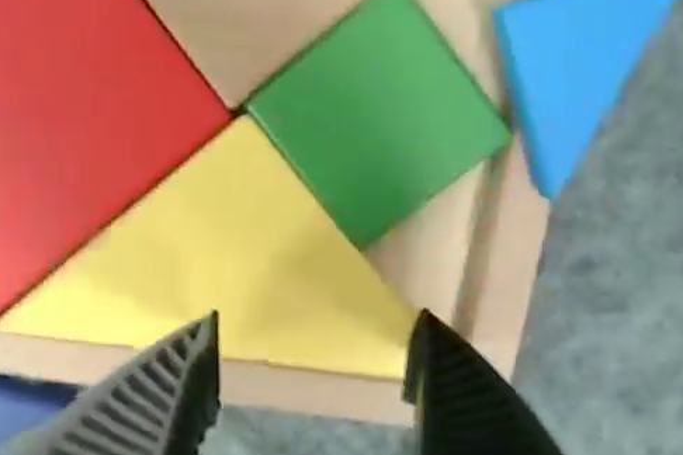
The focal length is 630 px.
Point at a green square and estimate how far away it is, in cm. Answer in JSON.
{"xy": [375, 131], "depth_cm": 12.2}
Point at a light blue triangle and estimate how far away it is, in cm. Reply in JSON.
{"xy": [572, 48], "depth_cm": 10.9}
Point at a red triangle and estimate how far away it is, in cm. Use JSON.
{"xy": [68, 103], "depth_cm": 12.4}
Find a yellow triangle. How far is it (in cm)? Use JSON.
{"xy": [236, 257], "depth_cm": 13.1}
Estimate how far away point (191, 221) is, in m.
0.13
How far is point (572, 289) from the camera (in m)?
0.13
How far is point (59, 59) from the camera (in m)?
0.12
